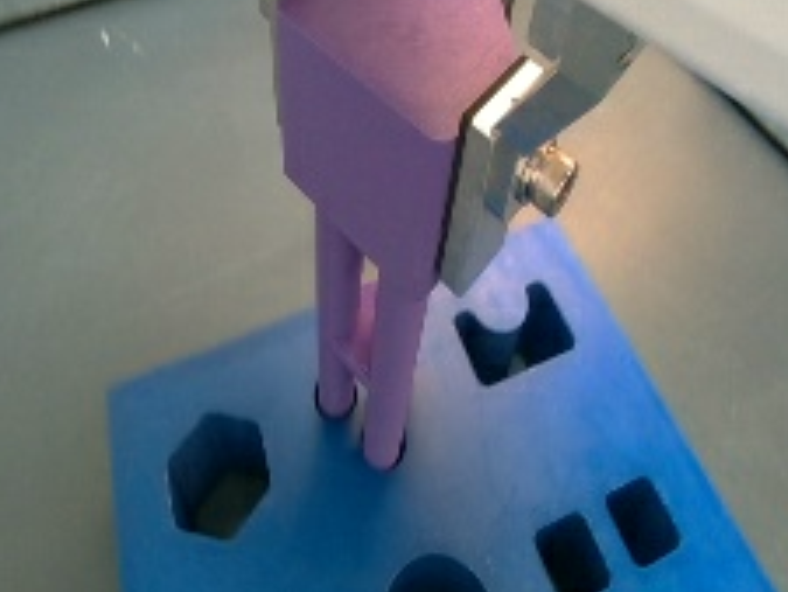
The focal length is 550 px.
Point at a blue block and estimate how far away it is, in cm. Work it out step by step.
Pixel: (544, 492)
Endpoints: (117, 476), (705, 476)
Apparent size = 705 - 117 = 588 px
Actual size ≈ 23.7 cm
Depth = focal length · actual size / apparent size = 550 · 23.7 / 588 = 22.2 cm
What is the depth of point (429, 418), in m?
0.231
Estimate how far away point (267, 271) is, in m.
0.330
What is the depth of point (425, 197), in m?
0.134
